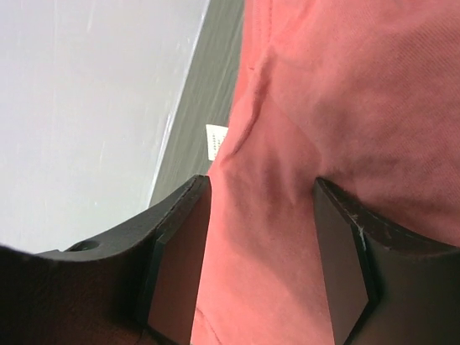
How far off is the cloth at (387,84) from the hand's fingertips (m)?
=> 0.069m.
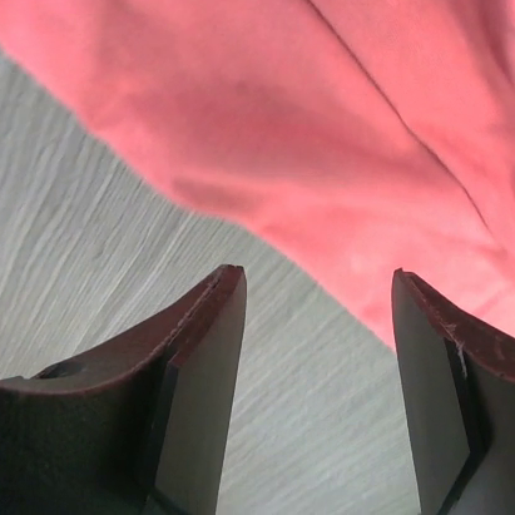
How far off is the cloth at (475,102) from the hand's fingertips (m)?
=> 0.075m.
